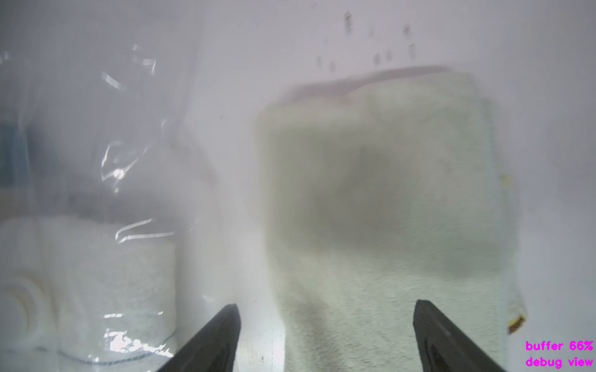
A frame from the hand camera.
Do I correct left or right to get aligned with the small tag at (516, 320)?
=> right
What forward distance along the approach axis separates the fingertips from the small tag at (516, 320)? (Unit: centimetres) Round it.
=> roughly 4cm
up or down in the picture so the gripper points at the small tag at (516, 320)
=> down
